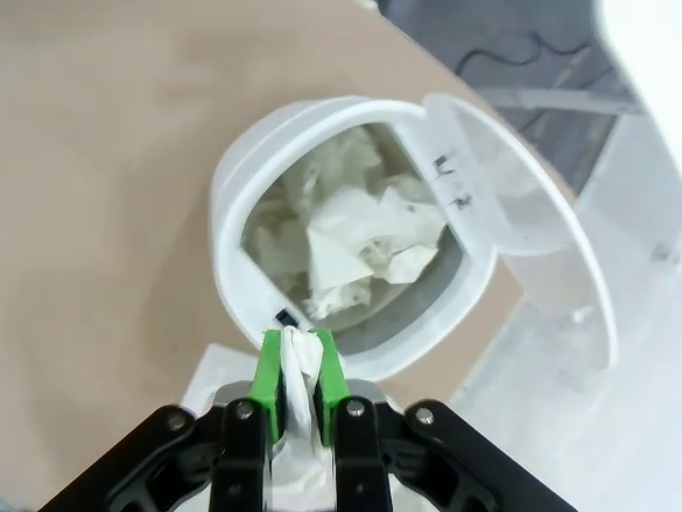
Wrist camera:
Query: From this vantage point, how far off is the surface at (x=12, y=198)? Round it.
Result: I'd estimate 24 cm.
Query: distance from camera to the surface at (x=286, y=145)? Round it.
Result: Approximately 16 cm.
Query: Locate a crumpled paper with one point.
Result: (x=299, y=372)
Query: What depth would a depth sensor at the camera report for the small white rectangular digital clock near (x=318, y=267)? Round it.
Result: I can't see the small white rectangular digital clock here.
